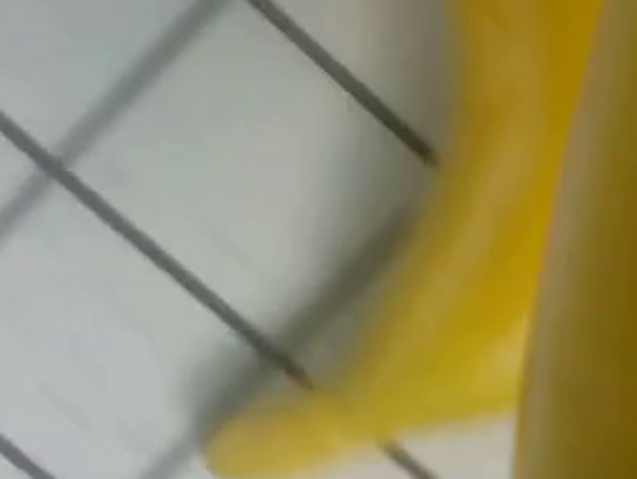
Question: Distance of the surface at (318,433) from the lens?
Answer: approx. 23.2 centimetres

Question: Distance of the surface at (13,125) from the lens?
Answer: approx. 22.7 centimetres

Question: Distance of the surface at (206,115) from the lens?
Answer: approx. 23.0 centimetres

